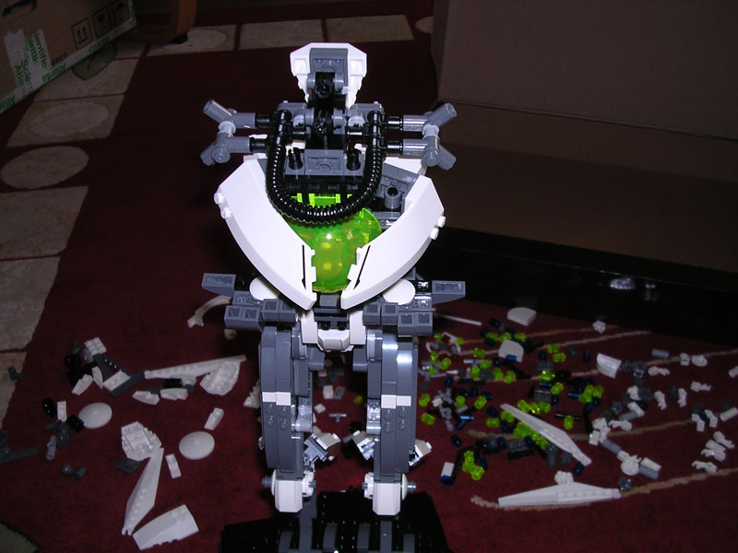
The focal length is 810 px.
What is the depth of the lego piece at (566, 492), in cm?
66.9
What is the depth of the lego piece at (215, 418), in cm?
74.6
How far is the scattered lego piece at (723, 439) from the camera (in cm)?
71.9
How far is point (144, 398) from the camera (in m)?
0.764
